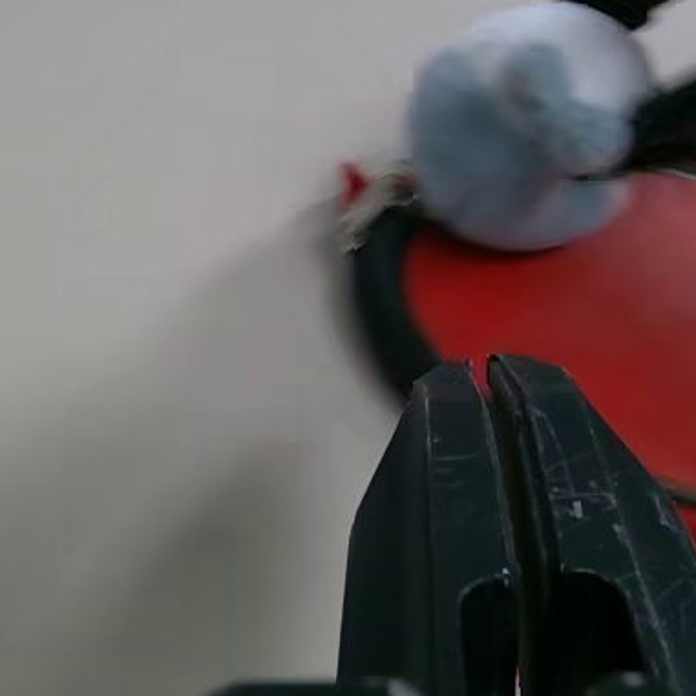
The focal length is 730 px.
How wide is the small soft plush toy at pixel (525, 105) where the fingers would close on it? roughly 6.0 cm
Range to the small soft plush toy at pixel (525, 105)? About 18.3 cm.
